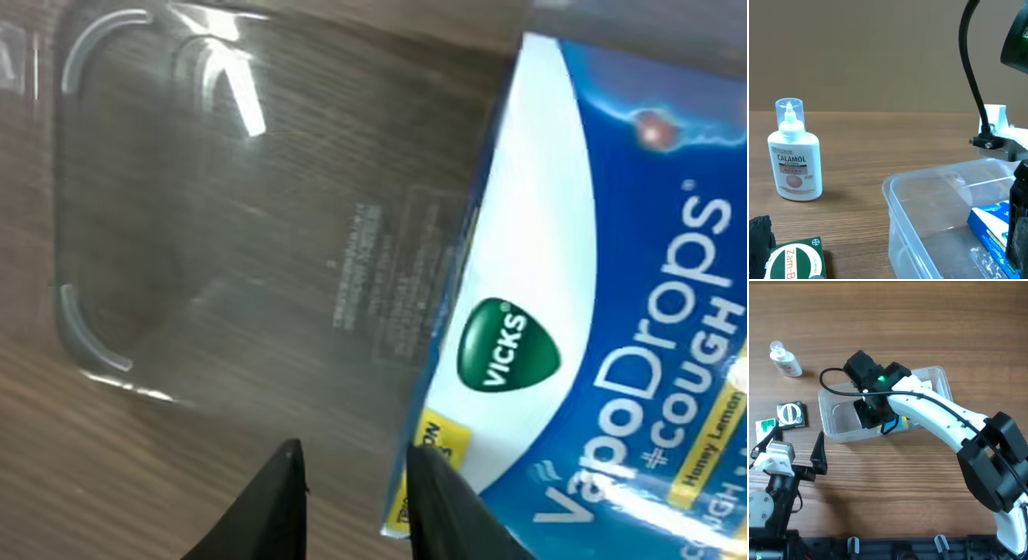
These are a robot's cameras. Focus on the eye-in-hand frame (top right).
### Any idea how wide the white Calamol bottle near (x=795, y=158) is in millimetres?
The width of the white Calamol bottle near (x=795, y=158) is 61 millimeters.

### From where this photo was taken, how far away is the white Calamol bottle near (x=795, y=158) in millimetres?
From where the picture was taken, the white Calamol bottle near (x=795, y=158) is about 304 millimeters away.

